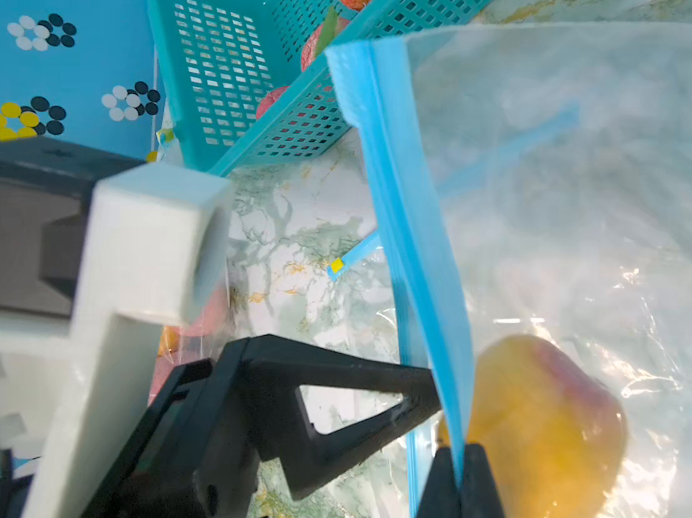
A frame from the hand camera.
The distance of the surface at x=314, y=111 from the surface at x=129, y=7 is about 45.6 centimeters.
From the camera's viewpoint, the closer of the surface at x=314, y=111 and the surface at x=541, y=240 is the surface at x=541, y=240.
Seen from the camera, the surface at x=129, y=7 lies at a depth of 63.4 centimeters.
